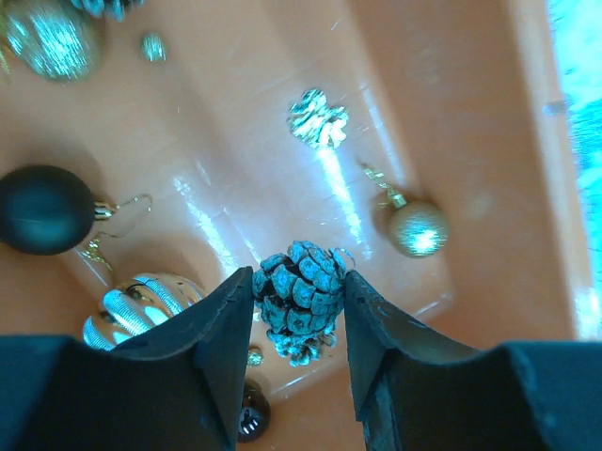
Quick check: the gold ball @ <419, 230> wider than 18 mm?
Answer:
yes
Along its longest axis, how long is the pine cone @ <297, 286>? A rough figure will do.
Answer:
Measured along its longest side, the pine cone @ <297, 286> is about 47 mm.
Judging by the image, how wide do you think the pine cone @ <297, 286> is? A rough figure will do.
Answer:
The estimated width of the pine cone @ <297, 286> is 24 mm.
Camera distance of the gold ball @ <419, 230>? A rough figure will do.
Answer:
The depth at the gold ball @ <419, 230> is 232 mm.
